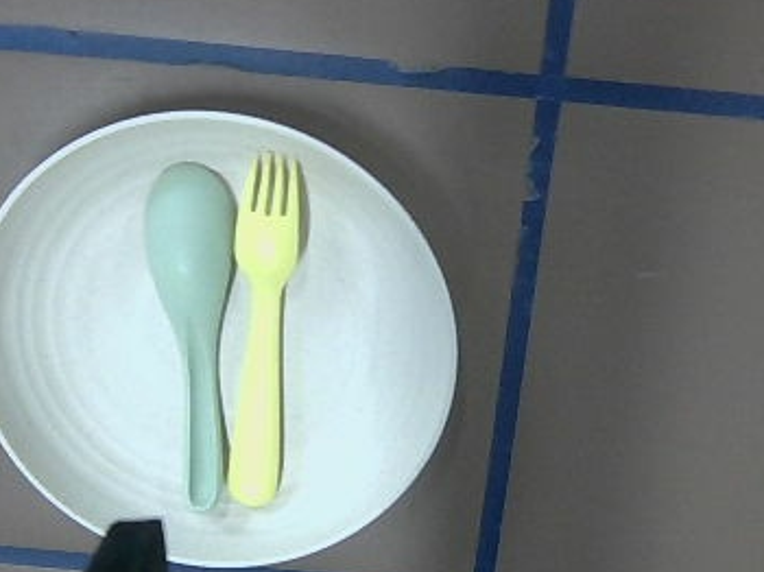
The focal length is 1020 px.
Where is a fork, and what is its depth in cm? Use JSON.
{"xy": [263, 332], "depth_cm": 42.8}
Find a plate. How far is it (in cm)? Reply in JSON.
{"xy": [359, 365], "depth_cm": 44.4}
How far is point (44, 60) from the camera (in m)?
0.403
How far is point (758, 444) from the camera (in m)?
0.455
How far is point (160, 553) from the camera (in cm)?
14.0
